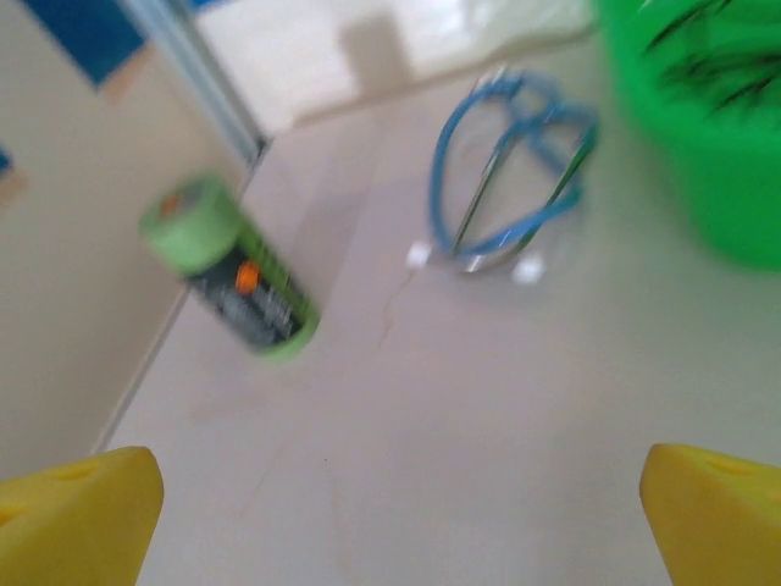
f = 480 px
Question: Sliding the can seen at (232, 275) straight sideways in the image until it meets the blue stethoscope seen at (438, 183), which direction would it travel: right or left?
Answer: right

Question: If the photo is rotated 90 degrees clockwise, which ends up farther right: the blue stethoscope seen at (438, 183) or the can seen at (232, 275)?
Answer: the blue stethoscope

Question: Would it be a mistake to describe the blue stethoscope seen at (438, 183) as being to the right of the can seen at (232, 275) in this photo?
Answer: no

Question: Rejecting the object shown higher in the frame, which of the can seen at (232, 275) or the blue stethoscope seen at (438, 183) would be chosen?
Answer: the can

